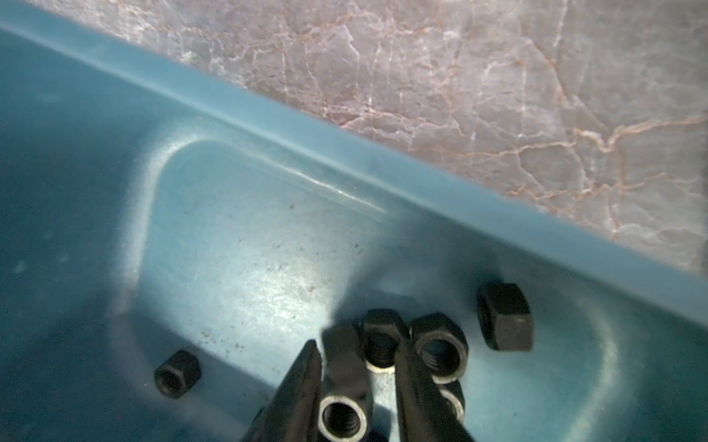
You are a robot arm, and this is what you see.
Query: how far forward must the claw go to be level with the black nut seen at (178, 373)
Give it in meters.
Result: 0.012 meters
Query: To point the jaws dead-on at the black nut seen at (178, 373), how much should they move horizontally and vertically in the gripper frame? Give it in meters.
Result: left: 0.085 meters / down: 0.028 meters
